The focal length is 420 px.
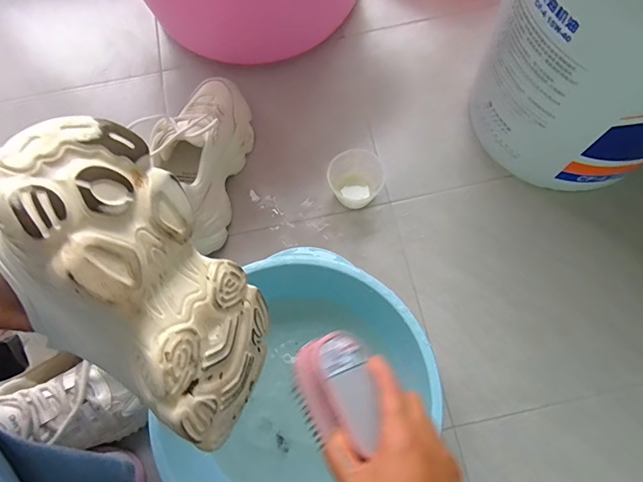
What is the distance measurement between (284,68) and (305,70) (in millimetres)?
33

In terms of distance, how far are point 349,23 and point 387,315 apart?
49.4 centimetres

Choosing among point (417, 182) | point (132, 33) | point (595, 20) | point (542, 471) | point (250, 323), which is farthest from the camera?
point (132, 33)

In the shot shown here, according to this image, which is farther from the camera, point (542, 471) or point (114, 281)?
point (542, 471)

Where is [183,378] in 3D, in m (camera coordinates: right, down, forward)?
(-0.088, 0.088, 0.270)

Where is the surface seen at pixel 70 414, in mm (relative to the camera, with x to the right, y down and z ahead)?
(-256, 177, 427)

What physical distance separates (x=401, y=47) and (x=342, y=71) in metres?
0.111

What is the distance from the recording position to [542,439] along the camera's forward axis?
492mm

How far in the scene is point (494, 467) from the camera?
0.490 meters

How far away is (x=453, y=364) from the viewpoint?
1.741 ft

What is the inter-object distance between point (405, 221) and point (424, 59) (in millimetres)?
286

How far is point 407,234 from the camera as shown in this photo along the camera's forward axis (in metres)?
0.583

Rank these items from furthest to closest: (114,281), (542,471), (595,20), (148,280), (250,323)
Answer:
(542,471) > (595,20) > (250,323) > (148,280) > (114,281)

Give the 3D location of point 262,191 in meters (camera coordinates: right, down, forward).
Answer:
(-0.086, -0.073, 0.611)

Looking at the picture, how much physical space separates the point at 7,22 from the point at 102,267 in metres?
0.811

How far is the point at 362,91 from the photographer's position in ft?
2.179

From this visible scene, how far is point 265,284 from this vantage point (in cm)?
48.6

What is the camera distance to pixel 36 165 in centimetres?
21.7

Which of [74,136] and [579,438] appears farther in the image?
[579,438]

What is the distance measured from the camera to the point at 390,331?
0.491 meters

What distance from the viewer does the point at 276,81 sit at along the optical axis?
2.170ft

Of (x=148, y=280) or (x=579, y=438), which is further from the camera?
(x=579, y=438)

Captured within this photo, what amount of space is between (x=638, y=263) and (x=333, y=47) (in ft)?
1.799
